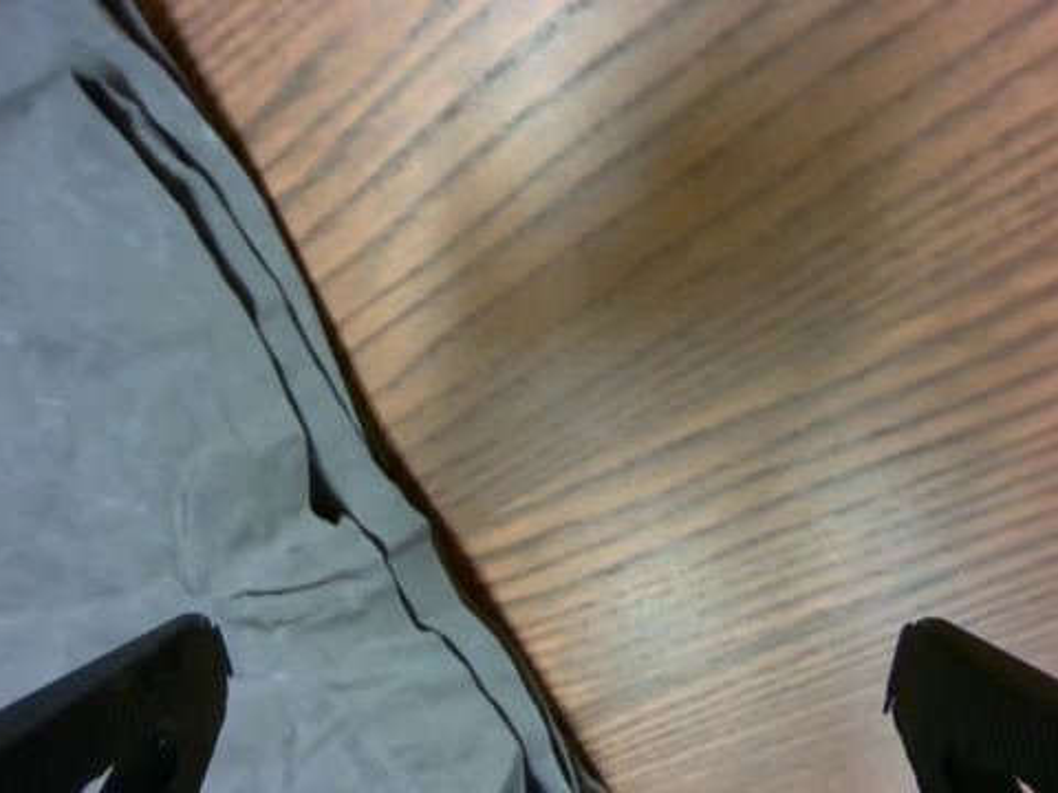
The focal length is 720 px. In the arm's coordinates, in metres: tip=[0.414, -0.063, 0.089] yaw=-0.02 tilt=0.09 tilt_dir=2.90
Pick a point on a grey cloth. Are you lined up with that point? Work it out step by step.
Grey cloth: pixel (111, 426)
Going straight down, the gripper lands at: (591, 381)
Gap right in the image ≈ -0.138 m
Gap up in the image ≈ -0.022 m
Image right, in the arm's axes = (cos(yaw), sin(yaw)) = (cos(-0.02), sin(-0.02)) = (1.000, -0.020)
Image up, in the arm's axes = (-sin(yaw), cos(yaw)) = (0.020, 1.000)
Move = gap right × image right + gap up × image up = -0.138 × (1.000, -0.020) + (-0.022) × (0.020, 1.000) = (-0.138, -0.019) m
Goal = tip + move = (0.414, -0.063) + (-0.138, -0.019) = (0.276, -0.082) m
Length of the move = √((-0.138)² + (-0.019)²) = 0.139 m
Lined up (within 0.02 m)? 0.139 ≥ 0.02, so no
